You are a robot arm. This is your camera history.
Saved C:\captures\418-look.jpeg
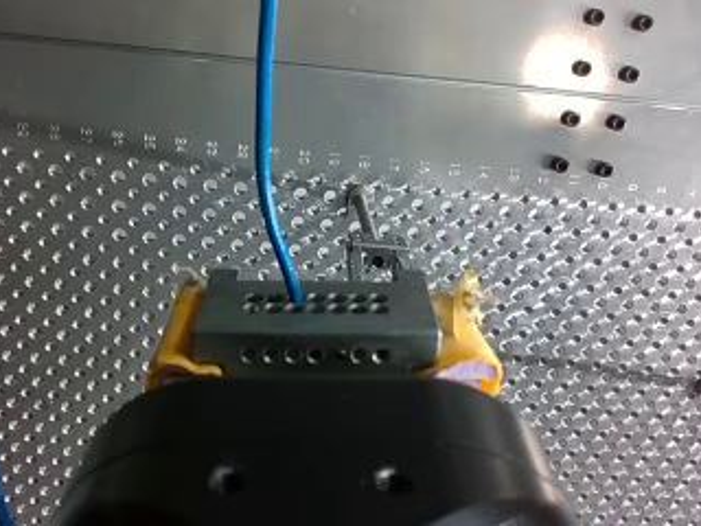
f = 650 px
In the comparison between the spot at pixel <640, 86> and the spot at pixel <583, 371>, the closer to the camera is the spot at pixel <640, 86>.
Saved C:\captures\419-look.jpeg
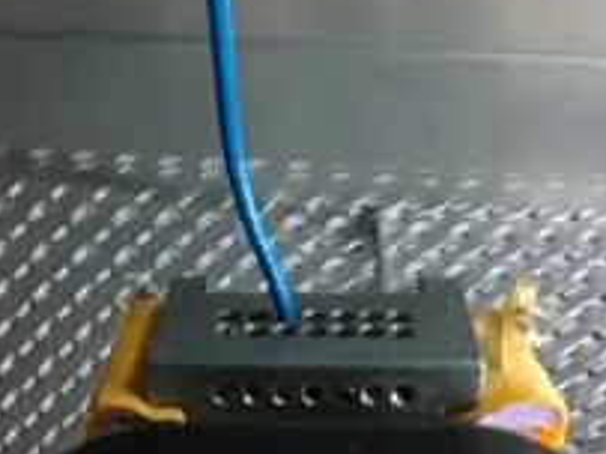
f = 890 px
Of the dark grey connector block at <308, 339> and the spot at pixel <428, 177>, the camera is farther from the spot at pixel <428, 177>.
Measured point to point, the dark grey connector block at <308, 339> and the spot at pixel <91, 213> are 33.0 centimetres apart.
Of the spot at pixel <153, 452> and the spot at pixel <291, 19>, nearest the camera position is the spot at pixel <153, 452>.
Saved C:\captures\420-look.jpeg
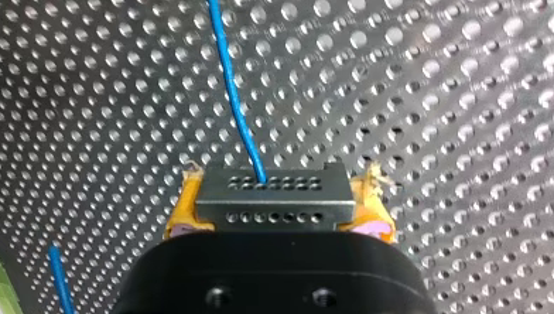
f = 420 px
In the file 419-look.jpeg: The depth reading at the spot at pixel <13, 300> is 44.7 centimetres.
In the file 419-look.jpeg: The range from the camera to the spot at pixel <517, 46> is 40.1 centimetres.
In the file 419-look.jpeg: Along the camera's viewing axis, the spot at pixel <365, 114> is 41.9 centimetres out.
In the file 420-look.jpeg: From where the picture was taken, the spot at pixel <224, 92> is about 29.1 centimetres away.
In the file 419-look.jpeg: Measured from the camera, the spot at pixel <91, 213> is 43.4 centimetres away.
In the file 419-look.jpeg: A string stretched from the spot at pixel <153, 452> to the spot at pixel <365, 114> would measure 34.4 centimetres.
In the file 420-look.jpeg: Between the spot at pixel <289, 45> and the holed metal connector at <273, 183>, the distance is 16.1 centimetres.
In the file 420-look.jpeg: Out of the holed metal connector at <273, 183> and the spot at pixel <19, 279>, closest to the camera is the holed metal connector at <273, 183>.
